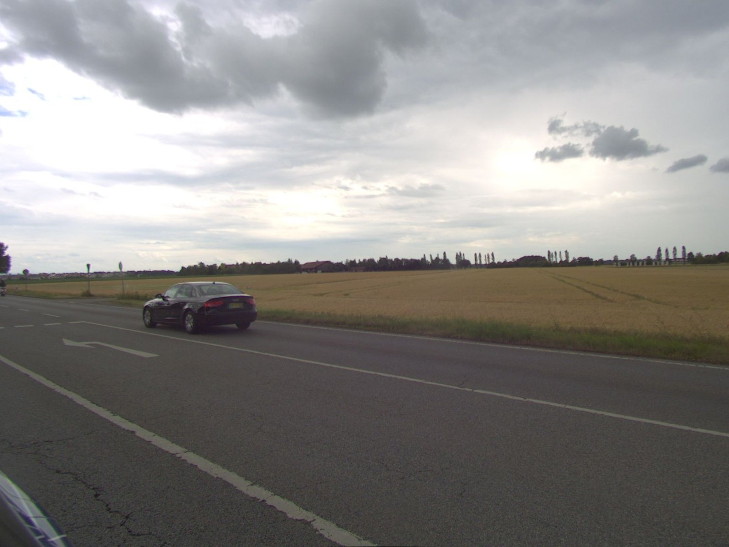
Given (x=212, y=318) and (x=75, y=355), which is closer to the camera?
(x=75, y=355)

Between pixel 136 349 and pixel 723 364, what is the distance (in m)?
11.3

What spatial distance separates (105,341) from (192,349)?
3.37m

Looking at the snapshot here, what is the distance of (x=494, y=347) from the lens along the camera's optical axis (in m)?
9.75

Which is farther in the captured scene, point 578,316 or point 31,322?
point 31,322

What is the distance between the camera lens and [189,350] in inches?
392

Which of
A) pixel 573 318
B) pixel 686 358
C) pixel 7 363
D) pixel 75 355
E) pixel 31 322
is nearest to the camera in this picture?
pixel 686 358

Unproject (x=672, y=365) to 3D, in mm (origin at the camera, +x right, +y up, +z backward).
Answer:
(5084, -1474, -7324)

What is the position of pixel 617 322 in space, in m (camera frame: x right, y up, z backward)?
(7.84, -1.46, -13.80)

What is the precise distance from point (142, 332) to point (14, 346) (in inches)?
123

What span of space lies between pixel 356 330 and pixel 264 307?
309cm

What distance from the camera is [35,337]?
1311 centimetres

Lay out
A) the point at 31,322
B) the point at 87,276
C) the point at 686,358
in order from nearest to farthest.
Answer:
the point at 686,358
the point at 31,322
the point at 87,276

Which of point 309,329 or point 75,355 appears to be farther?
point 309,329

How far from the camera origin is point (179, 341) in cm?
1162

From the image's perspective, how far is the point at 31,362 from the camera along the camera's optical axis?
8809 millimetres

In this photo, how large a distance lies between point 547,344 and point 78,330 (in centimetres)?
1402

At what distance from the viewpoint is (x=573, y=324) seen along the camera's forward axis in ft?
44.6

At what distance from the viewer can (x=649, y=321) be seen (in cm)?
1327

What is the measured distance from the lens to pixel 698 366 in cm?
721

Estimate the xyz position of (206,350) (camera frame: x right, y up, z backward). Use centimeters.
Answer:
(-338, -161, -988)

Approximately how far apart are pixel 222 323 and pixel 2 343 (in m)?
5.80

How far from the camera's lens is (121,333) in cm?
1361
